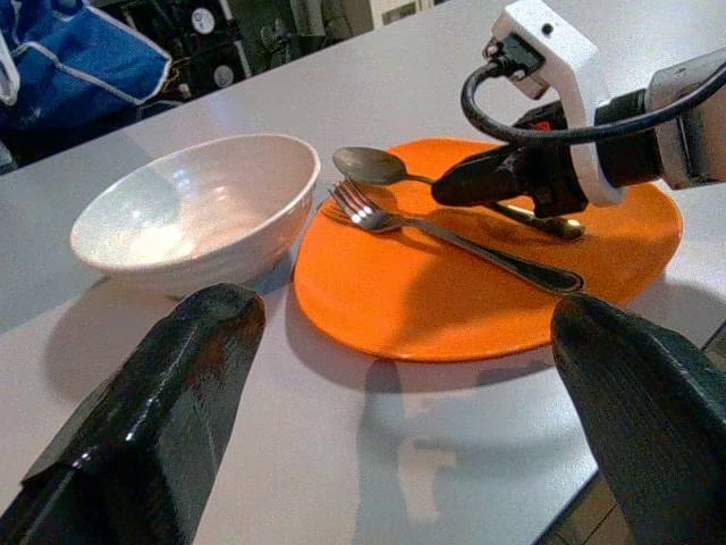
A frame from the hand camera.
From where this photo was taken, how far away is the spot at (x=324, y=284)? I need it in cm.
28.1
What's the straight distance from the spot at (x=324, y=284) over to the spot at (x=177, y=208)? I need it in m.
0.150
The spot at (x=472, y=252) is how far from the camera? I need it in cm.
27.8
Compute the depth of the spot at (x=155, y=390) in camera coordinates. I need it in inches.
2.4
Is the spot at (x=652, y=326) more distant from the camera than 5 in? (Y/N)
N
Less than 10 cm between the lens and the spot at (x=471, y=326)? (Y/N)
N
